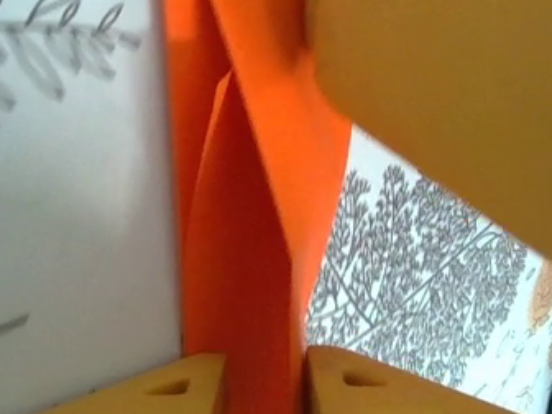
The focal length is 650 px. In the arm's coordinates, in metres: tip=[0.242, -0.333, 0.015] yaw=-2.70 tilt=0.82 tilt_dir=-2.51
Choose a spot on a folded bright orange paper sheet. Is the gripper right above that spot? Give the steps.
Folded bright orange paper sheet: at (257, 124)
Spot straight below the gripper: (265, 380)
Error right in the picture ≈ 0.000 m
Error up in the picture ≈ 0.038 m
Picture right, in the arm's axes = (cos(yaw), sin(yaw)) = (cos(-2.70), sin(-2.70)) = (-0.904, -0.427)
Picture up, in the arm's axes = (-sin(yaw), cos(yaw)) = (0.427, -0.904)
Move = error right × picture right + error up × picture up = 0.000 × (-0.904, -0.427) + 0.038 × (0.427, -0.904) = (0.016, -0.034) m
New position = tip + move = (0.242, -0.333) + (0.016, -0.034) = (0.258, -0.367) m
Distance to move = √(0.016² + (-0.034)²) = 0.038 m
Lined up (within 0.02 m)? 0.038 ≥ 0.02, so no
